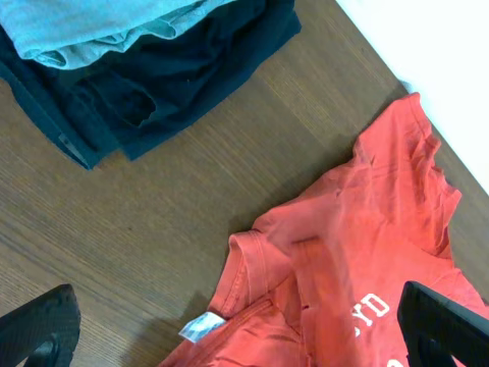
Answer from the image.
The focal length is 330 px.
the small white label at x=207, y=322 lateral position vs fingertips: Left: 3.2 cm.
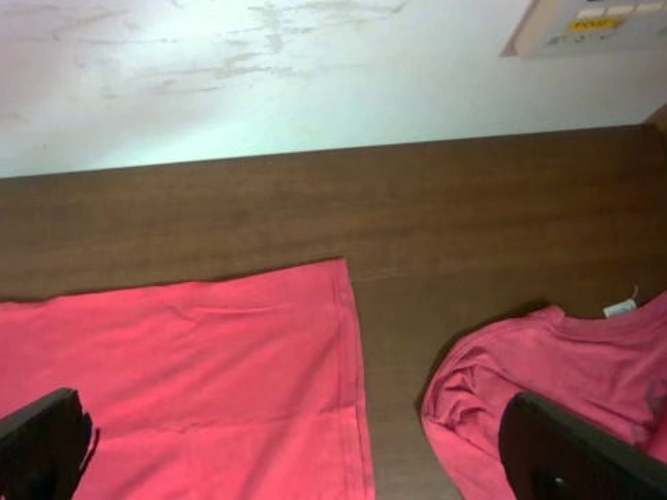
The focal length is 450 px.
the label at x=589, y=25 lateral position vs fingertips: Right: 21.7 cm.
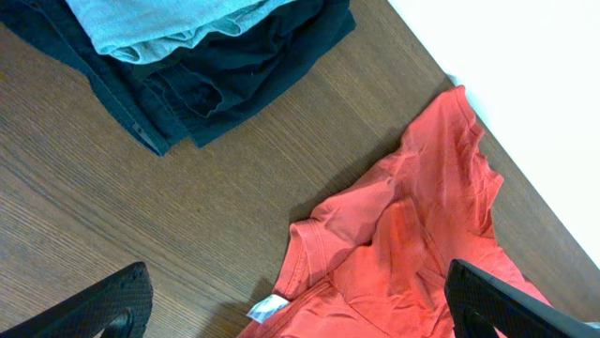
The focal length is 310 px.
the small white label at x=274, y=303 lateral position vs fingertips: Left: 2.7 cm.
